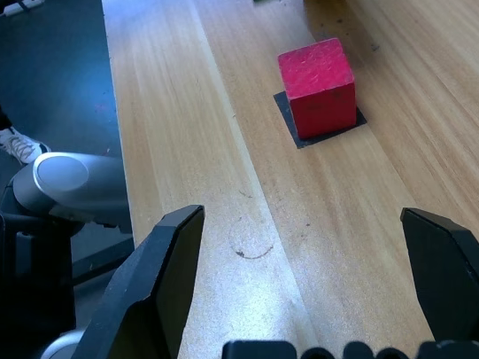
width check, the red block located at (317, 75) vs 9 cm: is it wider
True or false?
False
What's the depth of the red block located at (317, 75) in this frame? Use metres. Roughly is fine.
About 0.20 m
